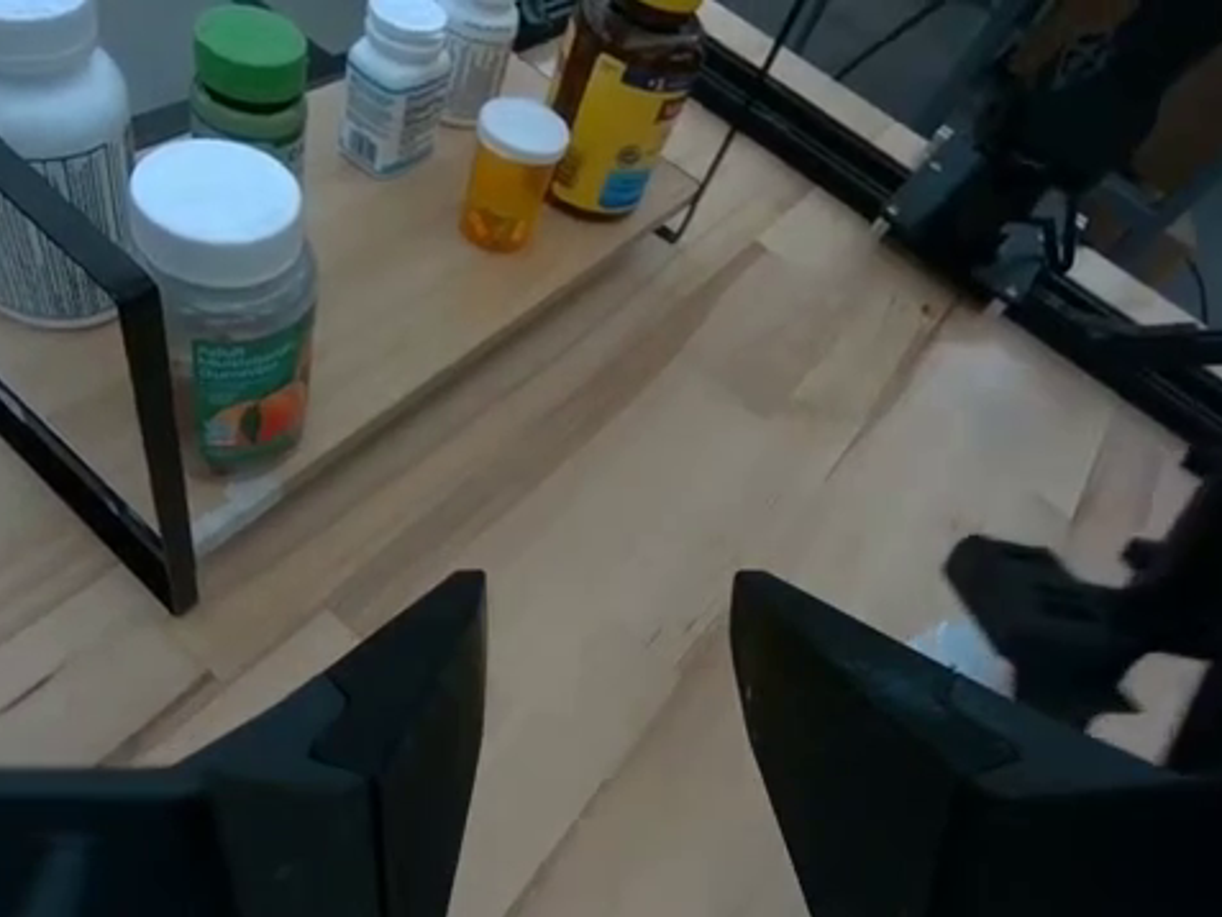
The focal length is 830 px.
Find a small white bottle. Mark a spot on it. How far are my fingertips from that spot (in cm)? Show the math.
Where the fingertips would meet: at (620, 614), depth ≈ 11.0 cm
Small white bottle: at (398, 67), depth ≈ 41.1 cm
Forward = object depth - fingertip depth = 41.1 - 11.0 = 30.1 cm
Right of the fingertips ≈ -8.2 cm
Down from the fingertips ≈ -21.9 cm
Total distance = √(forward² + right² + down²) = √(30.1² + (-8.2)² + (-21.9)²) = 38.1 cm
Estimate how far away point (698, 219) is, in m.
0.605
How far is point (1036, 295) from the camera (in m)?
0.637
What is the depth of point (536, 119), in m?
0.408
